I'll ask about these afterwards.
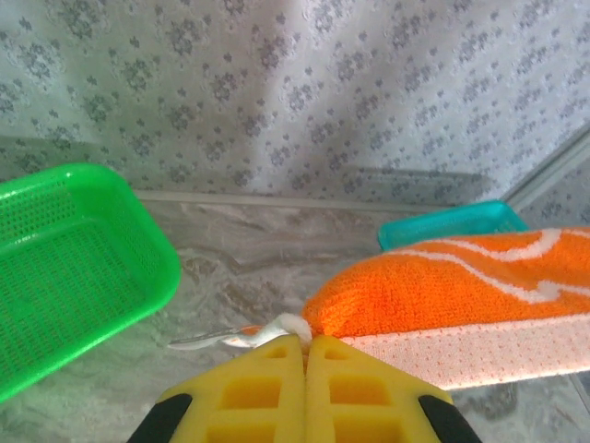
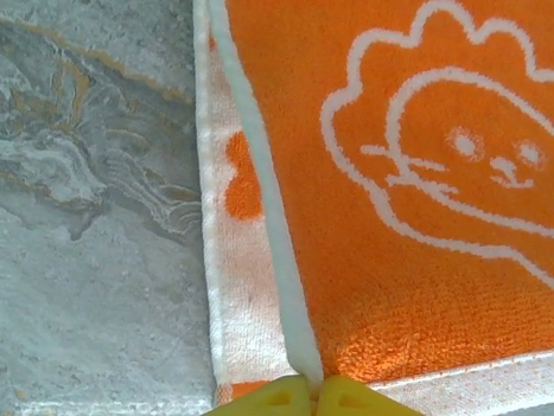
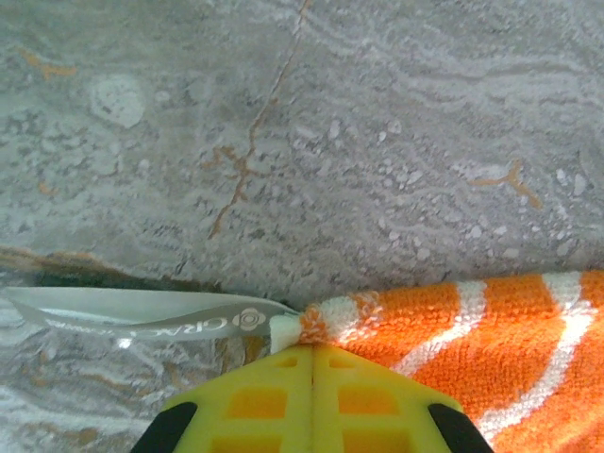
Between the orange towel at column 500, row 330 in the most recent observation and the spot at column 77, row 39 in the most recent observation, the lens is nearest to the spot at column 77, row 39 in the most recent observation.
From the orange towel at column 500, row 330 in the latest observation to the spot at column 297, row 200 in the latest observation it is 2.4 in.
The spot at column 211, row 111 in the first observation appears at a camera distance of 21.8 in.
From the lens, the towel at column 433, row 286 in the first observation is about 4.5 in away.
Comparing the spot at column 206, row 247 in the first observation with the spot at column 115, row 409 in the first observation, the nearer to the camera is the spot at column 115, row 409 in the first observation.
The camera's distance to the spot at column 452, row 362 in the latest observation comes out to 3.8 in.
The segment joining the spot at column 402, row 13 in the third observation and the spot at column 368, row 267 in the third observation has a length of 2.2 in.
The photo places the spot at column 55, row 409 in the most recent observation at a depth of 3.6 in.
